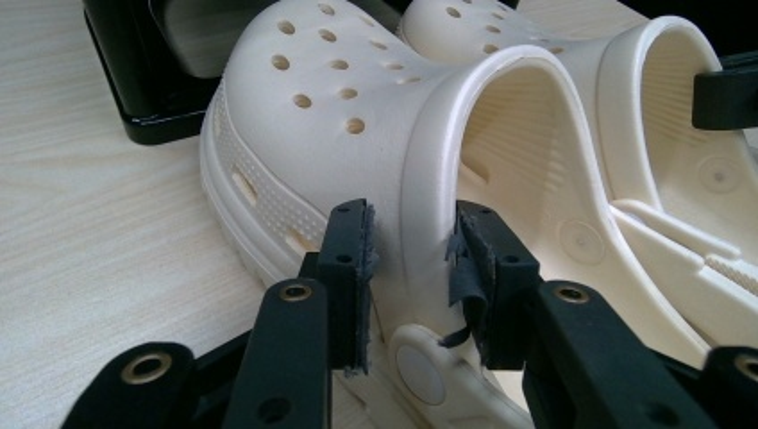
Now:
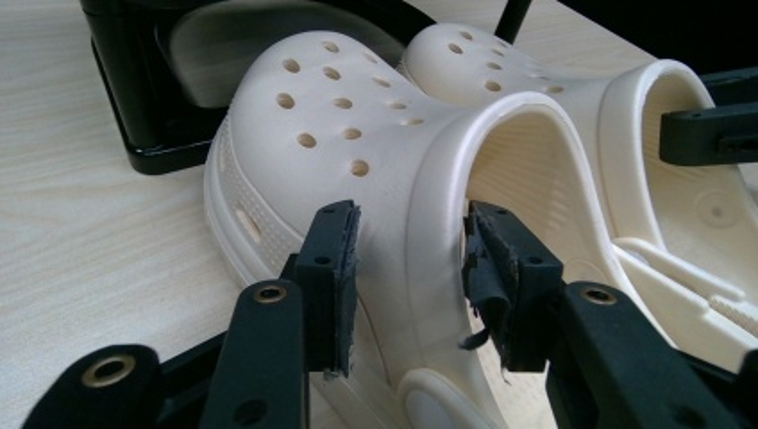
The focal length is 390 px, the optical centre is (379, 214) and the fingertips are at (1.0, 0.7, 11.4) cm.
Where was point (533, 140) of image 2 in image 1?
[531, 98]
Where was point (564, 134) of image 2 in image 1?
[562, 91]
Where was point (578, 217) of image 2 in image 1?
[575, 177]
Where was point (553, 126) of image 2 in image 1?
[552, 82]
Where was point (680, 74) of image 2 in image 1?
[683, 31]
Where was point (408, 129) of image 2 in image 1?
[404, 87]
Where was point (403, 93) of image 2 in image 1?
[400, 55]
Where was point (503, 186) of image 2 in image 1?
[500, 148]
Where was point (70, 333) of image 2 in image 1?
[71, 297]
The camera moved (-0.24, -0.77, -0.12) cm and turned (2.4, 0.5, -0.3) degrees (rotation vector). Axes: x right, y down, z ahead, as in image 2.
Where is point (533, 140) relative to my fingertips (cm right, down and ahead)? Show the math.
Match in image 1: (531, 98)
Lens distortion: small
Corrected for the turn = (531, 98) rotated by (-2.4, -0.5, 0.3) degrees = (526, 117)
Parallax in y = 117 - 140 = -23 px
Pixels from centre = 117 - 214 = -97 px
Depth = (focal length * move down - pixels from centre * move ahead) / parallax = (390 * (-0.77) - (-97) * (-0.12)) / (-23) = (-300.3 - 11.64) / (-23) = -311.94 / (-23) = 13.6 cm
Right of the camera = (x - centre x) * depth / focal length = (533 - 379) * 13.6 / 390 = 5.4 cm
Down from the camera = (y - centre y) * depth / focal length = (140 - 214) * 13.6 / 390 = -2.6 cm
From the fingertips = (right, down, depth) - fingertips = (5.4, -2.6, 13.6) - (1.0, 0.7, 11.4) = (4.4, -3.3, 2.2) cm
If I closed now, would that point be between the fingertips? no
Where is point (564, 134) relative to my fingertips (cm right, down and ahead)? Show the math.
Match in image 1: (562, 91)
Lens distortion: small
Corrected for the turn = (562, 91) rotated by (-2.4, -0.5, 0.3) degrees = (556, 110)
Parallax in y = 110 - 134 = -24 px
Pixels from centre = 110 - 214 = -104 px
Depth = (focal length * move down - pixels from centre * move ahead) / parallax = (390 * (-0.77) - (-104) * (-0.12)) / (-24) = (-300.3 - 12.48) / (-24) = -312.78 / (-24) = 13.0 cm
Right of the camera = (x - centre x) * depth / focal length = (564 - 379) * 13.0 / 390 = 6.2 cm
Down from the camera = (y - centre y) * depth / focal length = (134 - 214) * 13.0 / 390 = -2.7 cm
From the fingertips = (right, down, depth) - fingertips = (6.2, -2.7, 13.0) - (1.0, 0.7, 11.4) = (5.2, -3.4, 1.6) cm
If I closed now, would that point be between the fingertips? no
